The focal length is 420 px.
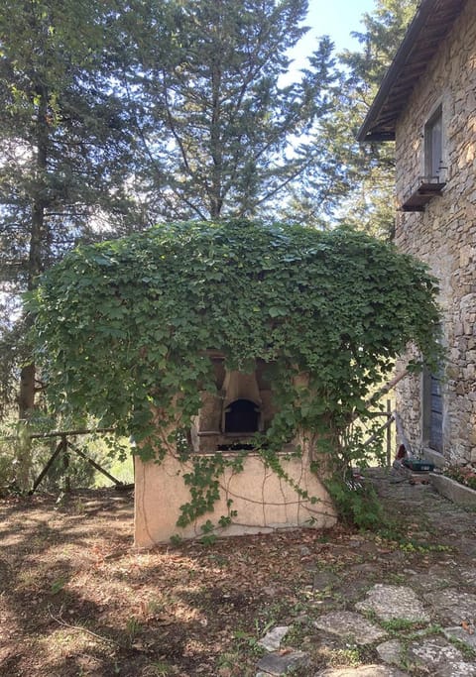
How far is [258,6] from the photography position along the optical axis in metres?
11.4

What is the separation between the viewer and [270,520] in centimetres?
424

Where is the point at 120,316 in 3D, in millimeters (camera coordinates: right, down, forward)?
(-1021, -189, 3672)

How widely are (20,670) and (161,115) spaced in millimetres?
11103

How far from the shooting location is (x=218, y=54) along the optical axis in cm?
1112

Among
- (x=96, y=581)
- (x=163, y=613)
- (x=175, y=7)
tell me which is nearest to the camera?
(x=163, y=613)

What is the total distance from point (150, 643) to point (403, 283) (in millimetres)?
3540

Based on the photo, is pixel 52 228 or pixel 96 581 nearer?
pixel 96 581

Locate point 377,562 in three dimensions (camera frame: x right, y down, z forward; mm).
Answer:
(1172, 1885, 3557)

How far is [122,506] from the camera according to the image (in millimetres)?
5570

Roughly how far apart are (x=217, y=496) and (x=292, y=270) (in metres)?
2.28

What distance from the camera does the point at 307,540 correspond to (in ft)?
13.2

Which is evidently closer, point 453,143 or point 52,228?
point 453,143

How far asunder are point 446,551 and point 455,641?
4.89 feet

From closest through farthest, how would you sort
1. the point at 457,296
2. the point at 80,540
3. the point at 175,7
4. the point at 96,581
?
1. the point at 96,581
2. the point at 80,540
3. the point at 457,296
4. the point at 175,7

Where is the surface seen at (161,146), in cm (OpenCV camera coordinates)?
(-200, -500, 1098)

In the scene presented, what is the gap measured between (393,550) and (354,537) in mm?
392

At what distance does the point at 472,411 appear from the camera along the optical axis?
5.72 meters

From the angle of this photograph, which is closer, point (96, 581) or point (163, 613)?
point (163, 613)

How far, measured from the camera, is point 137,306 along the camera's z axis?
3.73m

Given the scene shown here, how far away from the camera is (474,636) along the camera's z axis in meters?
2.48

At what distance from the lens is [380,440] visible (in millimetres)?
4305

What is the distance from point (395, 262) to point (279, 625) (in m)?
3.21
